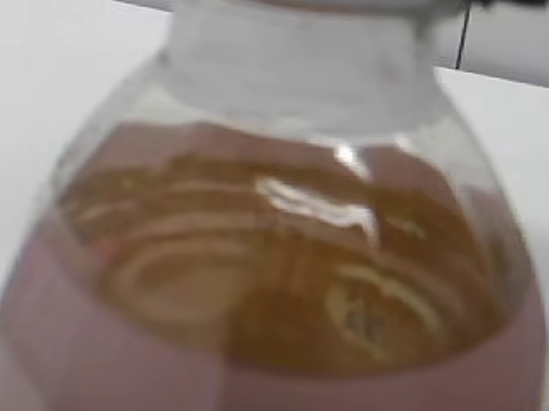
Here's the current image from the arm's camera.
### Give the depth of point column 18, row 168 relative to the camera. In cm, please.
42.0

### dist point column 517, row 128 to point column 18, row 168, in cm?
29.0

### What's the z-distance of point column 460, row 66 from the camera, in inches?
24.1

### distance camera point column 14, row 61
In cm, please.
53.9

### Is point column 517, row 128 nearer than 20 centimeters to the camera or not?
No.

